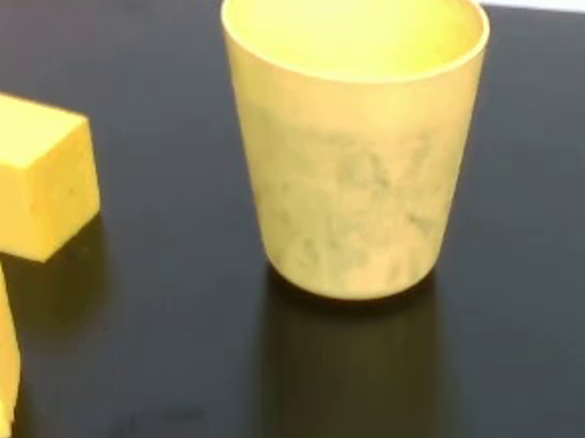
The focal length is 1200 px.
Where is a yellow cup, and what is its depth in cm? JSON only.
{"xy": [357, 58], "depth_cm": 39.5}
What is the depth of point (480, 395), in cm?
35.7
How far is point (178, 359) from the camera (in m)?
0.357
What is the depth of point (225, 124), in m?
0.460
